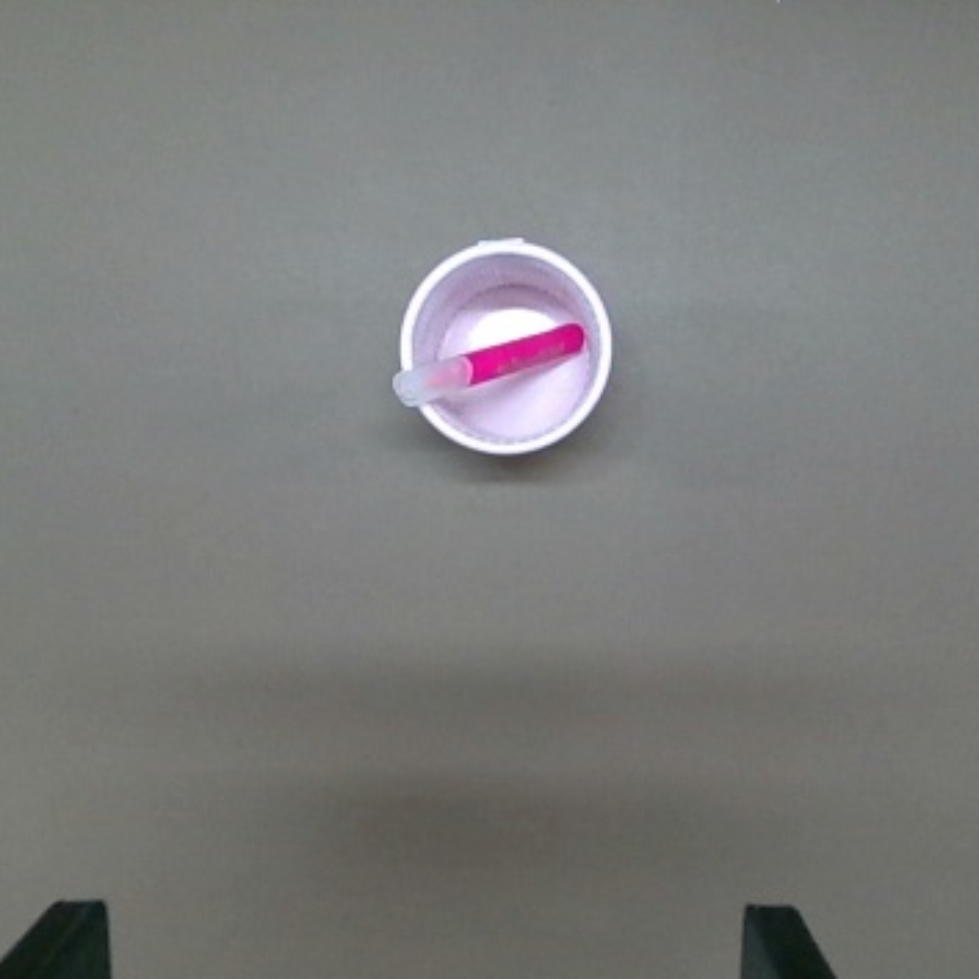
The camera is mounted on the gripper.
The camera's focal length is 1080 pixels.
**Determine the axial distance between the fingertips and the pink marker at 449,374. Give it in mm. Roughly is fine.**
308 mm

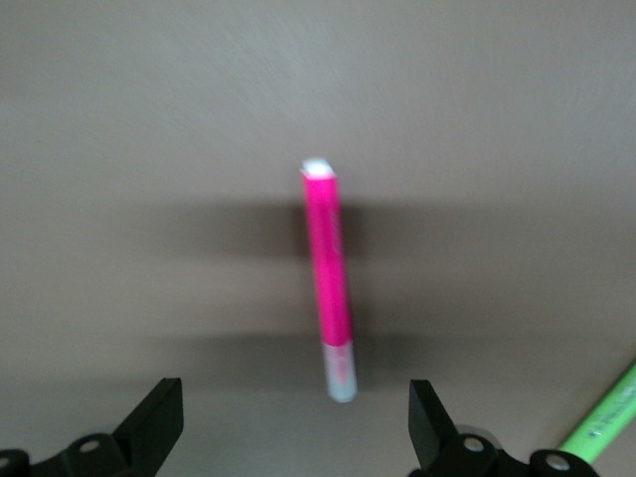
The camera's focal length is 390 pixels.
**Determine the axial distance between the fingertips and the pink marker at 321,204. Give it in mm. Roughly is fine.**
32 mm

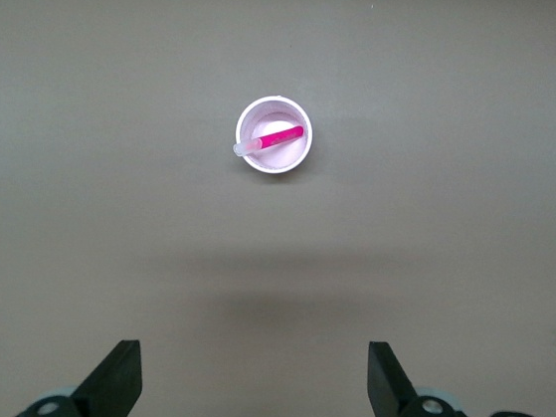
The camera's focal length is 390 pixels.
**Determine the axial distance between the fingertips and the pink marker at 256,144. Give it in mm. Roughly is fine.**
306 mm

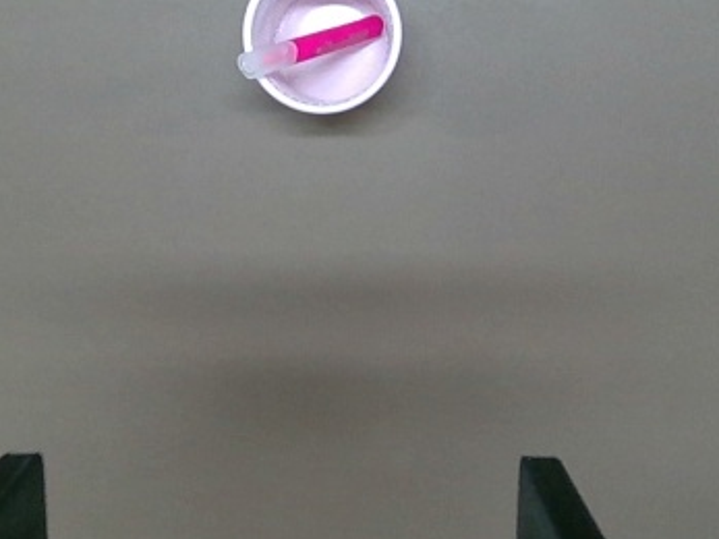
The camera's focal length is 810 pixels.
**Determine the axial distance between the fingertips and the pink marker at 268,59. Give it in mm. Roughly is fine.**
301 mm

